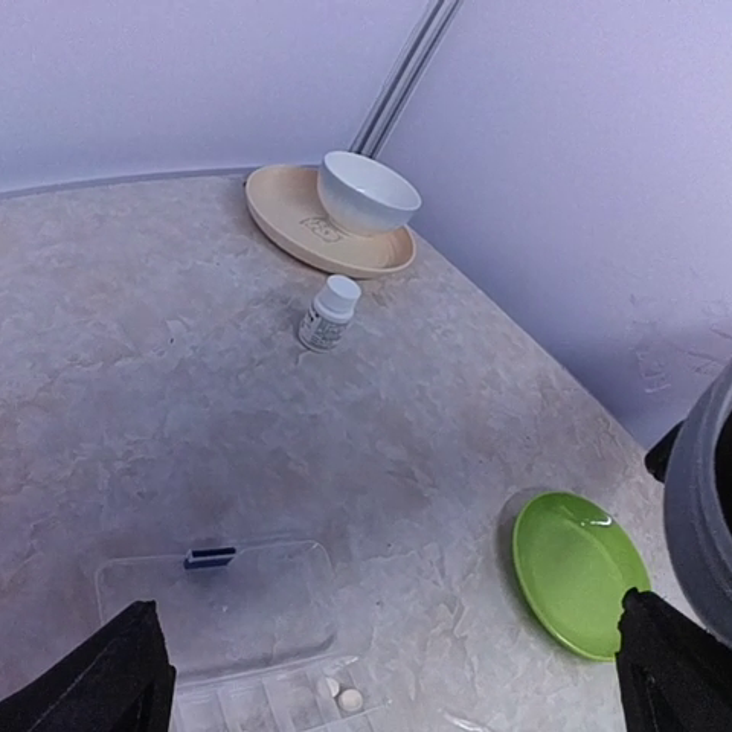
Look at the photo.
Planning a pinch grasp: is the white bowl narrower than the 6 centimeters finger gap?
Options: No | Yes
=> No
Could you estimate how far the tan dish is from the camera?
Options: 28 centimeters | 56 centimeters | 113 centimeters
=> 56 centimeters
need distance the tan dish seen at (270, 191) to the white bowl seen at (365, 197)
Options: 22 centimeters | 11 centimeters
=> 11 centimeters
